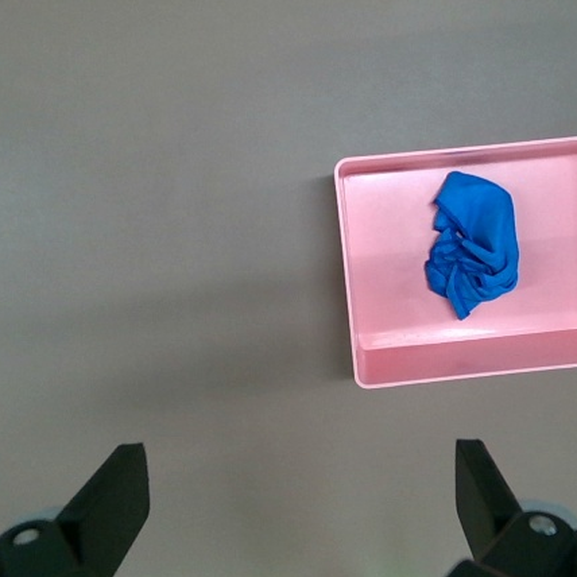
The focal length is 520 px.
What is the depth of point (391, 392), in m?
0.656
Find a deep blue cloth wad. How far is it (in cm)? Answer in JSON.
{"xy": [472, 266], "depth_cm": 59.0}
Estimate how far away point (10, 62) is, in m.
0.600
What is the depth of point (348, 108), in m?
0.609
